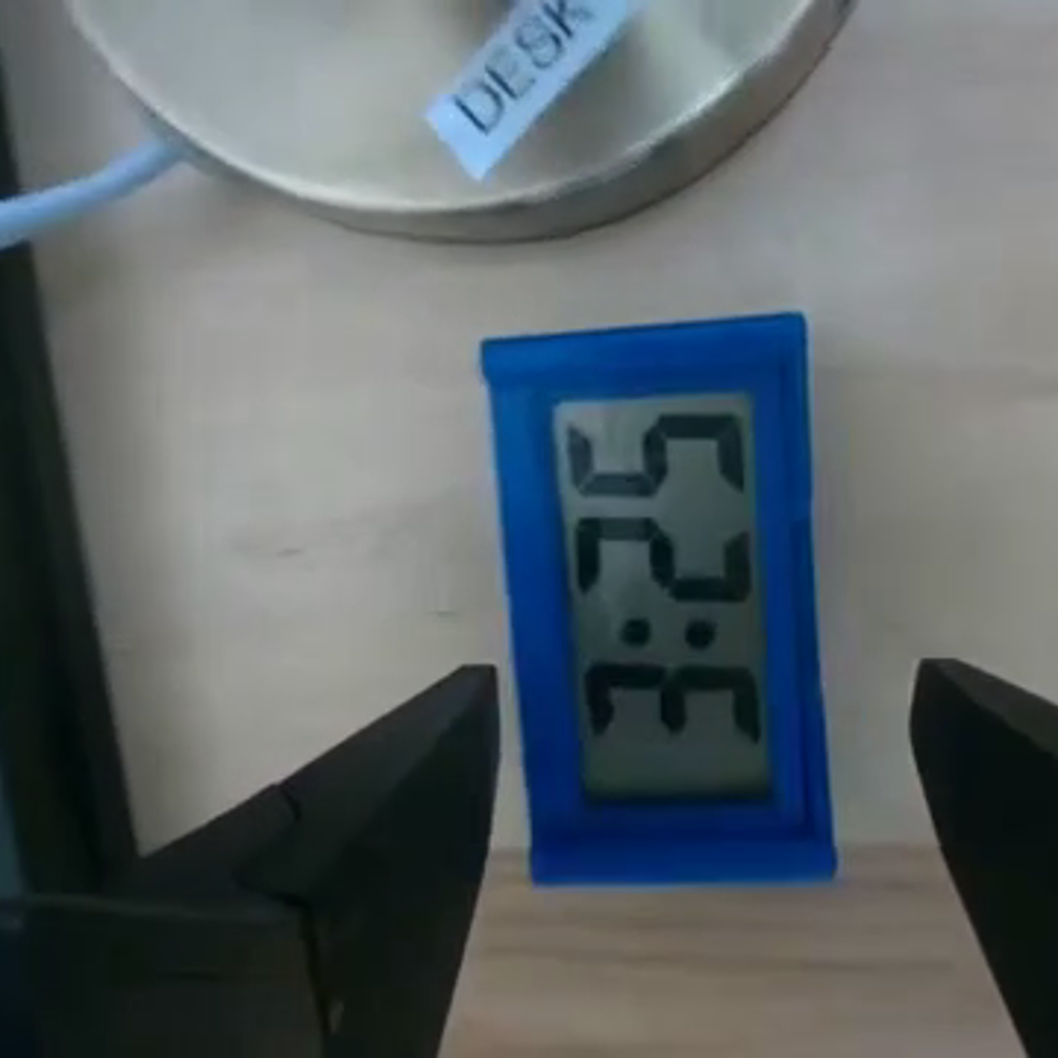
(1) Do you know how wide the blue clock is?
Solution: 35 millimeters
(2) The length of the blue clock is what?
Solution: 63 millimeters
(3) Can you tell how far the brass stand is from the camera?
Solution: 105 millimeters
